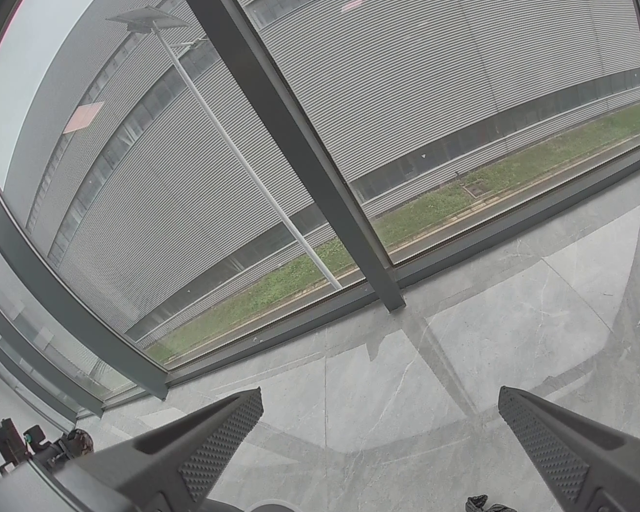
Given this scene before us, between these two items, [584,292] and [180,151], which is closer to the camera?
[584,292]

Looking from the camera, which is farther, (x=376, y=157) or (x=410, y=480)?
(x=376, y=157)

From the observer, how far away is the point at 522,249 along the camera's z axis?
65.3cm

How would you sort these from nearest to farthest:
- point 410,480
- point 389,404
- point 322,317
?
point 410,480 < point 389,404 < point 322,317

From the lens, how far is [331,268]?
36.74 inches

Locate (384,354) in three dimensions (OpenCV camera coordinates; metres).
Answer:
(0.189, 0.302, 0.714)

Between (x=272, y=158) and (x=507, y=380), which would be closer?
(x=507, y=380)

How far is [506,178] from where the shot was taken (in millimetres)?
687

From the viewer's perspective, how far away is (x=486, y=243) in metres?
0.743

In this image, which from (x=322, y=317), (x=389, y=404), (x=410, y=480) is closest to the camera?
(x=410, y=480)

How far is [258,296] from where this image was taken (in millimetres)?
1031

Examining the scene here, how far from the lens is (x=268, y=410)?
2.666 feet

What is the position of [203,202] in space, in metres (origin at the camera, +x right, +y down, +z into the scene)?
(-0.386, -0.175, 0.811)

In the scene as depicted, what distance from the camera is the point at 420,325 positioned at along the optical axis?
0.712 metres

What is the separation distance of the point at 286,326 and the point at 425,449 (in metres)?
0.734

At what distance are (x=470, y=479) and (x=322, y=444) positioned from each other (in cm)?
40.6

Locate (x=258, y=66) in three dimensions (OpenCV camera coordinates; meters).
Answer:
(-0.149, -0.406, 0.479)

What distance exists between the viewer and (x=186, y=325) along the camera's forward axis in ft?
3.780

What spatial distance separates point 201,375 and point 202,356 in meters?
0.108

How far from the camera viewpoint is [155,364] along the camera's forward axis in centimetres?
136.3

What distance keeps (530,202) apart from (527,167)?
0.474 feet

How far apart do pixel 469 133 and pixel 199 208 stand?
2.916ft

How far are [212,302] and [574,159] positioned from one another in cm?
155.9
